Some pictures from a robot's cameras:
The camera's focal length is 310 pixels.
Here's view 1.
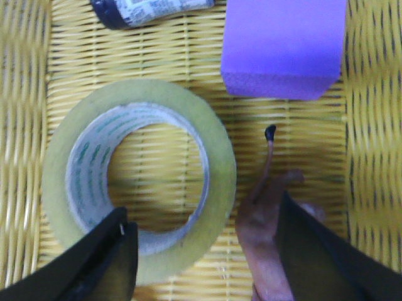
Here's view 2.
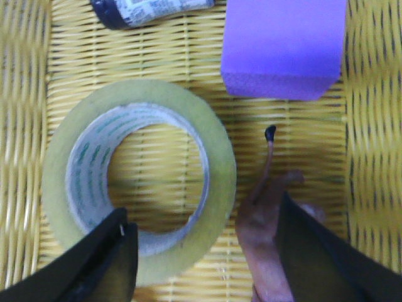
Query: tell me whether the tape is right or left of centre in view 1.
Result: Left
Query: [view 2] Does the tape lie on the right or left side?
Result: Left
